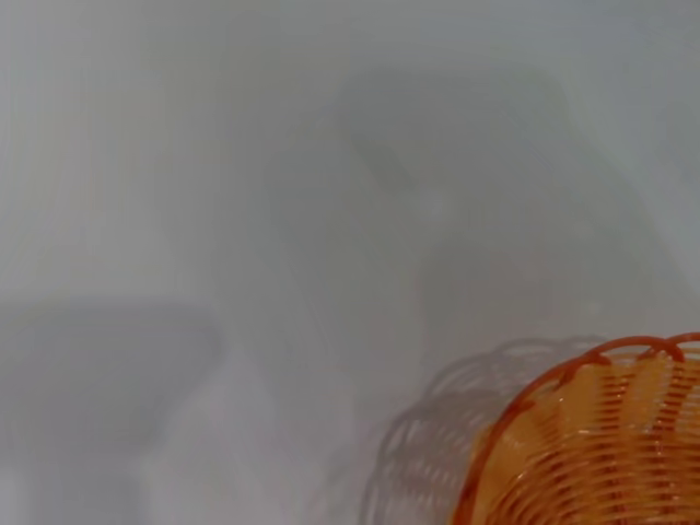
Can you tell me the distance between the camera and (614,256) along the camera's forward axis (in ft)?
0.957

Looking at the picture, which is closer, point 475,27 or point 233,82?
point 233,82

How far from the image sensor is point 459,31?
1.027 feet

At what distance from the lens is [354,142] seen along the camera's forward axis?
0.274m

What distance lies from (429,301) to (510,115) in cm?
10.3

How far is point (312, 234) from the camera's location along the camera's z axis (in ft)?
0.832

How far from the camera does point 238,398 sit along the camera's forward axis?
22.3 centimetres

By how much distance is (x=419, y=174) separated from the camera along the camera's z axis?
278 millimetres

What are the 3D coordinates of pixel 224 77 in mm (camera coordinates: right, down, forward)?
(-47, -75, 266)

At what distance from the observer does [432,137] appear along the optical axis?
28.6 centimetres

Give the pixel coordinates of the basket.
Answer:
(590, 436)

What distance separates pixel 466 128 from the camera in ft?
0.963

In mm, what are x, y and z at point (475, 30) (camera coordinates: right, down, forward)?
(62, -111, 316)

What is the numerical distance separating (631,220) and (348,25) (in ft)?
0.503

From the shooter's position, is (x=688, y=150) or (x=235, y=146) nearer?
(x=235, y=146)

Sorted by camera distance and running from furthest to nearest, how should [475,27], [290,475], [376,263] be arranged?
[475,27] > [376,263] > [290,475]

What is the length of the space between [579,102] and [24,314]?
0.838ft

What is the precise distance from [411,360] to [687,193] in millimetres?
169
